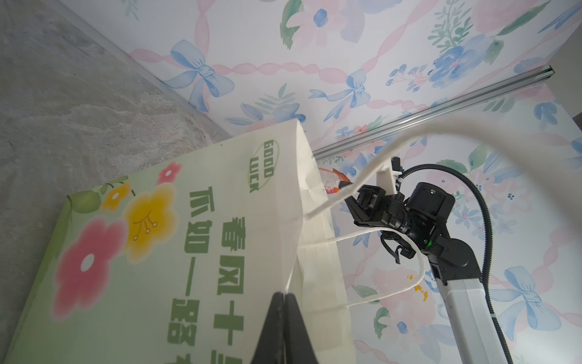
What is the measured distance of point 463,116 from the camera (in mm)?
693

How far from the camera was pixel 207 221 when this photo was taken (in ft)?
0.42

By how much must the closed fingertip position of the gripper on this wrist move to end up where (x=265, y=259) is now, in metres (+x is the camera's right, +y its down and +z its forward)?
(-0.010, -0.017, 0.008)

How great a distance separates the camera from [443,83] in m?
0.62

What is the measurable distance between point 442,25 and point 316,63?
0.951ft

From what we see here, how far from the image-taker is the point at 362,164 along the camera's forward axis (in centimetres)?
80.1

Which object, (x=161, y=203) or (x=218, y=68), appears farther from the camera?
(x=218, y=68)

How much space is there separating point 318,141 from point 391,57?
348mm

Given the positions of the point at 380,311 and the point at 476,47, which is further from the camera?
the point at 380,311

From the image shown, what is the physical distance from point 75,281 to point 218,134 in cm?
43.9

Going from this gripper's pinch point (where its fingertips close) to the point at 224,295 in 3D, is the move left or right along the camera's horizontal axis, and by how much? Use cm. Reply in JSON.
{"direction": "left", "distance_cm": 3.1}

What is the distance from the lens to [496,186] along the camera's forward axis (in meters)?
0.63

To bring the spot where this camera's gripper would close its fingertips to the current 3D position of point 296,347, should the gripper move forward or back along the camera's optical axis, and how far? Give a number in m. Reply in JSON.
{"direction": "back", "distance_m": 0.031}

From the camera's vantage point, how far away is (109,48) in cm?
33.3

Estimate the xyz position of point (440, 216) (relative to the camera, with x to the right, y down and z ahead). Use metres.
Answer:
(0.297, 0.052, 0.391)

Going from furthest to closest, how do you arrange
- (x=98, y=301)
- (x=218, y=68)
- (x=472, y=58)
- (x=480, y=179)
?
(x=480, y=179) > (x=472, y=58) > (x=218, y=68) > (x=98, y=301)

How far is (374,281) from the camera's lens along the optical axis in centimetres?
68.6

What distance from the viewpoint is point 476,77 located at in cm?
62.6

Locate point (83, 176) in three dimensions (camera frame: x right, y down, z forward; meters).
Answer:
(-0.250, -0.013, 0.250)

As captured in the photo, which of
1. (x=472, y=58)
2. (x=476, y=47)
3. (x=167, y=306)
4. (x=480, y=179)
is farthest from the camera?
(x=480, y=179)

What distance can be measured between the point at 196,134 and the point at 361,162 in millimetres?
606

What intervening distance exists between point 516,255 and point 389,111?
0.53 m

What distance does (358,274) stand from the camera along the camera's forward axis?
0.71 m

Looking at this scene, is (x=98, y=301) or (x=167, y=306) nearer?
(x=167, y=306)

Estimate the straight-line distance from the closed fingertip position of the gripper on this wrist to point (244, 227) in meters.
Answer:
0.04

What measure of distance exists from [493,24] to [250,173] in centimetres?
70.5

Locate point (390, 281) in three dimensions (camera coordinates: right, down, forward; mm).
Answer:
(342, 290, 669)
